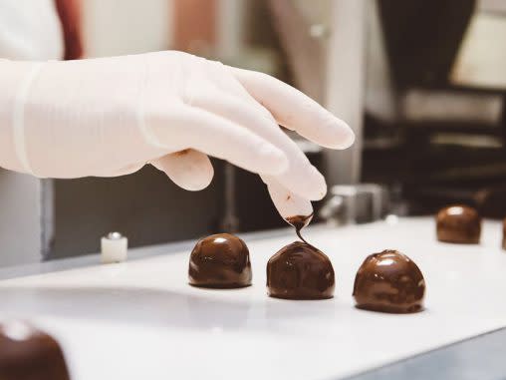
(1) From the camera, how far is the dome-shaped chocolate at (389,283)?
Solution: 59.2 centimetres
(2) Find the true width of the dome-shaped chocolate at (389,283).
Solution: 3.4 centimetres
